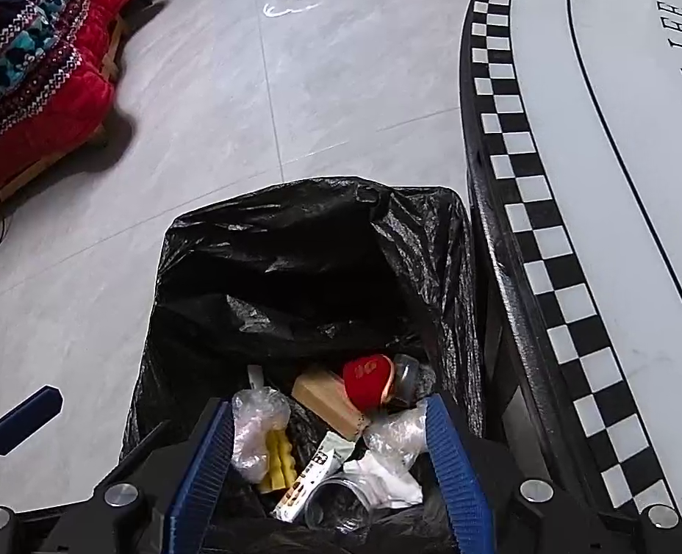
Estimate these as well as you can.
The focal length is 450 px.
**Quick one: depth of pixel [206, 172]?
(A) 162.6 centimetres (B) 82.5 centimetres (C) 41.9 centimetres**
B

**camera to pixel [113, 15] distance pls
(A) 24.1 centimetres (B) 53.0 centimetres (C) 254.9 centimetres (D) 116.2 centimetres**
D

**How far is it from pixel [206, 172] over to pixel [113, 15]?
(A) 32.8 centimetres (B) 88.5 centimetres (C) 53.9 centimetres (D) 20.0 centimetres**
B

